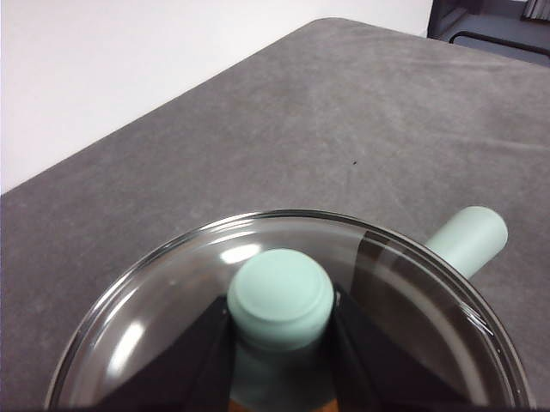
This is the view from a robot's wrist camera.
The scene depth at the spot at pixel (154, 121) is 53.0 centimetres.
The scene depth at the spot at pixel (139, 142) is 49.7 centimetres.
The scene depth at the spot at pixel (192, 218) is 40.2 centimetres.
The scene depth at the spot at pixel (161, 42) is 51.9 centimetres.
The scene depth at the spot at pixel (209, 263) is 18.8 centimetres.
The scene depth at the spot at pixel (186, 343) is 8.7 centimetres.
From the spot at pixel (209, 263) to the spot at pixel (161, 42) it is 43.1 centimetres.
